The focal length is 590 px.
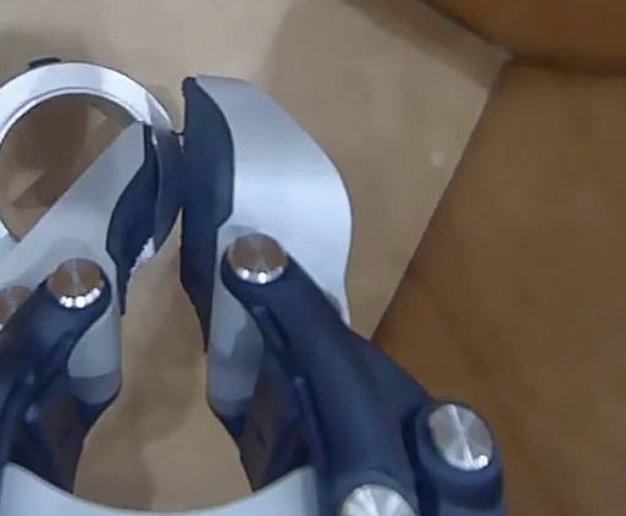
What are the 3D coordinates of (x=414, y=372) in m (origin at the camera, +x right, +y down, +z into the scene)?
(0.029, 0.034, 0.198)

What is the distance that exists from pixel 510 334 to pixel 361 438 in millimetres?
114

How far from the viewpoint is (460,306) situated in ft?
0.63

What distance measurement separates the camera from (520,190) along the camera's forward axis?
0.602 feet

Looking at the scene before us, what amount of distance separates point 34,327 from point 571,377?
0.433 ft

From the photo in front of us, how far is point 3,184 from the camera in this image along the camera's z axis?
5.33 inches

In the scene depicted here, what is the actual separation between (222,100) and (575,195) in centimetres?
11.0

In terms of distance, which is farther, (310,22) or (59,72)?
(310,22)

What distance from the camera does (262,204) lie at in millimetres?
87

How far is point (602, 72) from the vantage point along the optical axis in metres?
0.17

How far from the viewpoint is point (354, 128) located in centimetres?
17.9

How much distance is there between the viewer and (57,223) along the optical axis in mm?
93

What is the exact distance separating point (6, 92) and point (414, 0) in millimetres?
122

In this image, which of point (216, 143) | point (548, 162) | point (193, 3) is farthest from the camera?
point (548, 162)

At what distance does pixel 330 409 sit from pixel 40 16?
0.11 metres

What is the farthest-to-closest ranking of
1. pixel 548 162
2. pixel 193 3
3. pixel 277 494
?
pixel 548 162 → pixel 193 3 → pixel 277 494

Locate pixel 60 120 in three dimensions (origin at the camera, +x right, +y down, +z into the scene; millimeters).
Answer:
(-64, -33, 136)

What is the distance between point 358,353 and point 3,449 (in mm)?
44

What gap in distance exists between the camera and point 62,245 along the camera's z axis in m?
0.09

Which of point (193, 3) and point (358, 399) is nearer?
point (358, 399)

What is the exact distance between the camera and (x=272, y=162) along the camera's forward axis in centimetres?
9.0

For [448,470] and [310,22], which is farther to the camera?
[310,22]

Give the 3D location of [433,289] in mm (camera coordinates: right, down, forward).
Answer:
(36, 9, 199)
